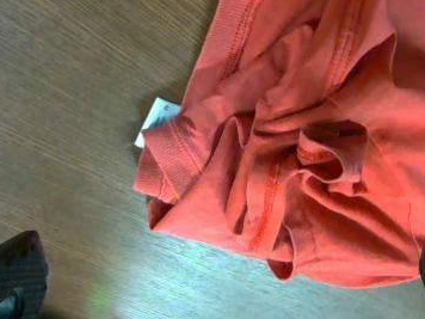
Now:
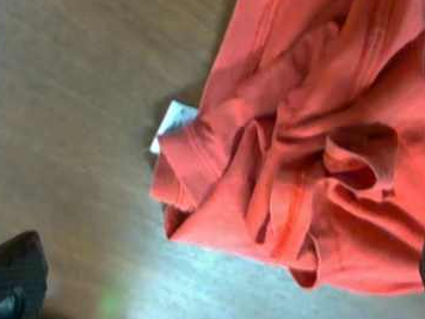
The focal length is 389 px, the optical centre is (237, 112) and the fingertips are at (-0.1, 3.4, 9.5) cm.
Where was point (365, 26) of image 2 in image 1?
[336, 30]
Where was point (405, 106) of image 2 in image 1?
[374, 106]
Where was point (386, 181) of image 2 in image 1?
[352, 173]
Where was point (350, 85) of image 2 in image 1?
[322, 84]
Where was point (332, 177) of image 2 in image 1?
[304, 169]
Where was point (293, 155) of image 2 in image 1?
[268, 148]
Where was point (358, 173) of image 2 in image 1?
[328, 166]
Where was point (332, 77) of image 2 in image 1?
[305, 76]
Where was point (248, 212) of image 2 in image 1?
[228, 204]
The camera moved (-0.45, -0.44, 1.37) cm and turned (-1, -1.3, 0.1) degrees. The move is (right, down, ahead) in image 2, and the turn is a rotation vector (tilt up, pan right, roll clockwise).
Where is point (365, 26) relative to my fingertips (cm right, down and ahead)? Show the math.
In image 1: (336, 30)
Lens distortion: small
Without the rotation = (336, 30) rotated by (1, 1.3, -0.1) degrees = (346, 22)
Shift in x = 346 − 365 = -19 px
Pixels from centre = 346 − 237 = 109 px
Depth = (focal length × move right − pixels from centre × move ahead) / shift = (389 × (-0.45) − 109 × 1.37) / (-19) = (-175.05 − 149.33) / (-19) = -324.38 / (-19) = 17.1 cm
Right of the camera = (x − centre x) × depth / focal length = (365 − 237) × 17.1 / 389 = 5.6 cm
Down from the camera = (y − centre y) × depth / focal length = (26 − 112) × 17.1 / 389 = -3.8 cm
From the fingertips = (right, down, depth) − fingertips = (5.6, -3.8, 17.1) − (-0.1, 3.4, 9.5) = (5.7, -7.2, 7.6) cm
Would closing now pinch that exact spot? no
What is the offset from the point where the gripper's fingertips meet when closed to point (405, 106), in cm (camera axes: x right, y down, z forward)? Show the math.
In image 1: (374, 106)
Lens distortion: small
Without the rotation = (374, 106) rotated by (1, 1.3, -0.1) degrees = (384, 99)
Shift in x = 384 − 405 = -21 px
Pixels from centre = 384 − 237 = 147 px
Depth = (focal length × move right − pixels from centre × move ahead) / shift = (389 × (-0.45) − 147 × 1.37) / (-21) = (-175.05 − 201.39) / (-21) = -376.44 / (-21) = 17.9 cm
Right of the camera = (x − centre x) × depth / focal length = (405 − 237) × 17.9 / 389 = 7.7 cm
Down from the camera = (y − centre y) × depth / focal length = (106 − 112) × 17.9 / 389 = -0.3 cm
From the fingertips = (right, down, depth) − fingertips = (7.7, -0.3, 17.9) − (-0.1, 3.4, 9.5) = (7.8, -3.7, 8.4) cm
Would closing now pinch that exact spot? no
